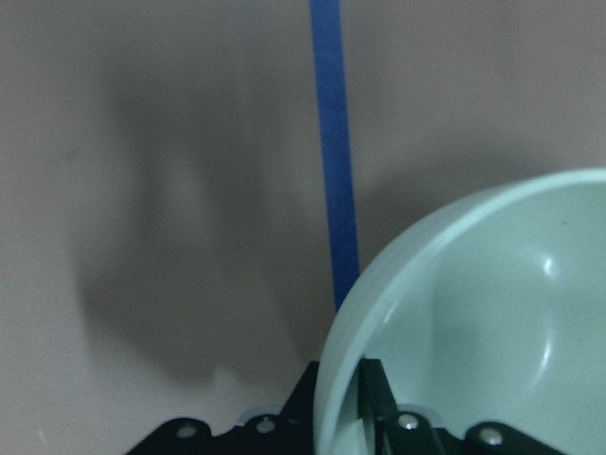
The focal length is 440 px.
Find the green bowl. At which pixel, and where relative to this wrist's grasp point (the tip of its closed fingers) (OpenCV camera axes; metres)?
[493, 313], offset (0.054, -0.028, -0.004)

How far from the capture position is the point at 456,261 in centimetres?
15.0

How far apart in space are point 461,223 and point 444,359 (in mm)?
51

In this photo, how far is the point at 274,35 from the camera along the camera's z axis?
141 millimetres

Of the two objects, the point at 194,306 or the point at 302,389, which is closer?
the point at 302,389

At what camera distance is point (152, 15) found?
134mm

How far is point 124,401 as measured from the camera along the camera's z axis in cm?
14.9

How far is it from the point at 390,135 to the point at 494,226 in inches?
1.84

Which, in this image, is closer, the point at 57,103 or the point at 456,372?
the point at 57,103

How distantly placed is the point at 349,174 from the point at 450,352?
0.072m

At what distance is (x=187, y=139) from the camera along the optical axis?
141 millimetres

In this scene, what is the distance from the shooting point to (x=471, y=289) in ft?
0.502

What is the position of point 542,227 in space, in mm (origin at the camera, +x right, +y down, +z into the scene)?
(78, -1, 145)

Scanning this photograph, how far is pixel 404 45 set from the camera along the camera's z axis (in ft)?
0.489

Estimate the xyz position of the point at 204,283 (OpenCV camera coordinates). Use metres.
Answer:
(-0.034, 0.018, 0.149)

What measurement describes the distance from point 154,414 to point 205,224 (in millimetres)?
69

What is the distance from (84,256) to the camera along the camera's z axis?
0.140 metres
